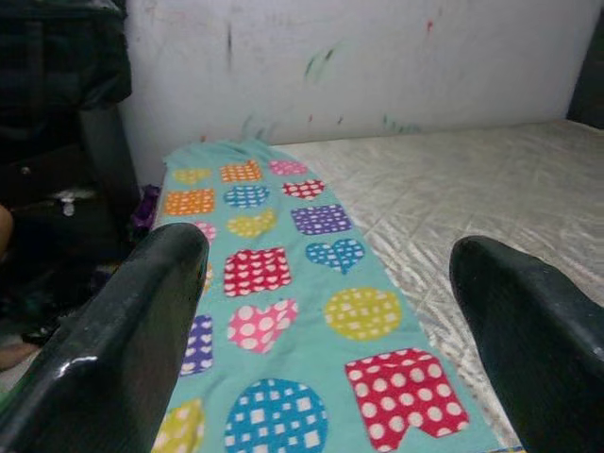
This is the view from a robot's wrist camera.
Pixel (260, 144) and pixel (356, 220): which of them is farther from the lens? pixel (260, 144)
How far off is pixel (336, 340) from whoever took this picture? approximately 585 millimeters
If I'm looking through this camera, how far away is pixel (415, 338)? approximately 586 millimeters
How far is pixel (260, 144) away from pixel (458, 364)? approximately 948 millimeters
I need the actual distance from pixel (356, 220) to pixel (336, 340), not the on-screen one. approximately 376 millimeters
Depth of pixel (353, 406) from the viewer? approximately 491 millimeters
Say the depth of pixel (458, 364). approximately 549 millimeters
the camera and pixel (176, 323) more than 200 millimeters apart? no
